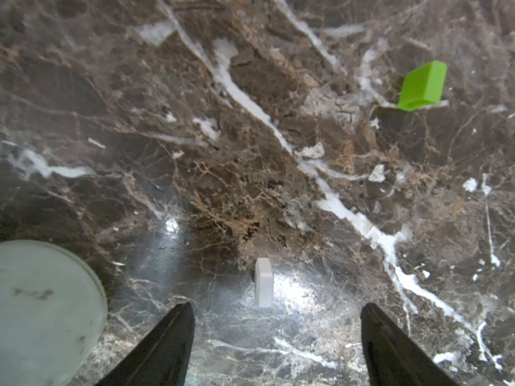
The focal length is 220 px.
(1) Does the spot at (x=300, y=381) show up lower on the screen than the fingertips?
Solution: yes
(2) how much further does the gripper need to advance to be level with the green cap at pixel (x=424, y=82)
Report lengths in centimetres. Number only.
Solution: 4.8
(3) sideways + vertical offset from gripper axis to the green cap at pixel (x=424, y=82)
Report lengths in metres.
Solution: 0.069 right and 0.086 up
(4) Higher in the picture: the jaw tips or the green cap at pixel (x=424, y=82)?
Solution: the green cap at pixel (x=424, y=82)
